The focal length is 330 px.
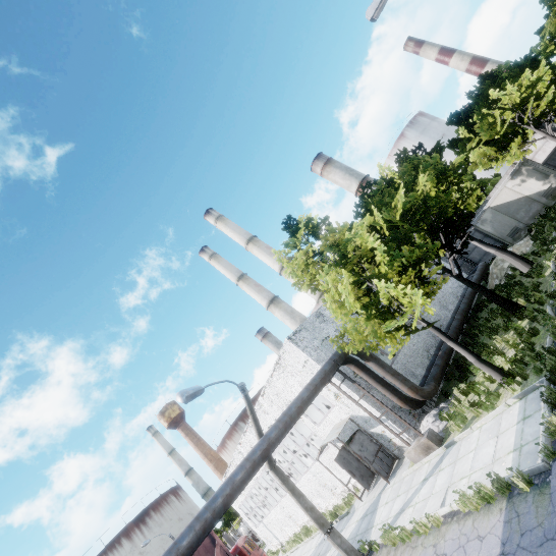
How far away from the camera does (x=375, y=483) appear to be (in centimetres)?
1765

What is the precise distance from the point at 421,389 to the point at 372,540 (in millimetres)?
6253

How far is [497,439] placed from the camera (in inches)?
385

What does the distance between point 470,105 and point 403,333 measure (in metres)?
24.9

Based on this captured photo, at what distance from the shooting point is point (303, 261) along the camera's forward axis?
562 inches

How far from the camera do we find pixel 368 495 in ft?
56.9

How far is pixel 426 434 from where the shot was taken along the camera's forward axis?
13438mm

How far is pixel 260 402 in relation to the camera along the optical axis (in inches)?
881

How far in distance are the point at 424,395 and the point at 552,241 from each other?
10.0m

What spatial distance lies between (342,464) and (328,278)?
1176 centimetres

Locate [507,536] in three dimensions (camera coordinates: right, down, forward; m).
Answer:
(4.71, 5.31, 6.93)

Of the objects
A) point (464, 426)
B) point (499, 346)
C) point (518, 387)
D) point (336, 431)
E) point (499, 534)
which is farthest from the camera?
point (336, 431)

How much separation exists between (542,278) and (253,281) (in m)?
36.4

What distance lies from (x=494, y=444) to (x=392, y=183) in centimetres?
1473

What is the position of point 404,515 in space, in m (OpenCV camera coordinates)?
(4.50, 8.48, 11.82)

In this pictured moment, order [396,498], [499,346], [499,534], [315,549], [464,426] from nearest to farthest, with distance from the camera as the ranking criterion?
1. [499,534]
2. [464,426]
3. [396,498]
4. [499,346]
5. [315,549]

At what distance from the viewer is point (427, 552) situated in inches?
357

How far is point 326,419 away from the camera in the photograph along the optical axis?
18.8m

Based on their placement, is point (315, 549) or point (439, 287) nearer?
point (439, 287)

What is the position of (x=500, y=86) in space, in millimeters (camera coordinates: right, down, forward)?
(14647, -12658, 22341)

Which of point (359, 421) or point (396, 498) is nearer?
point (396, 498)

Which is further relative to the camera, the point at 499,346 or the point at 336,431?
the point at 336,431

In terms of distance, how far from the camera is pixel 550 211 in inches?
826
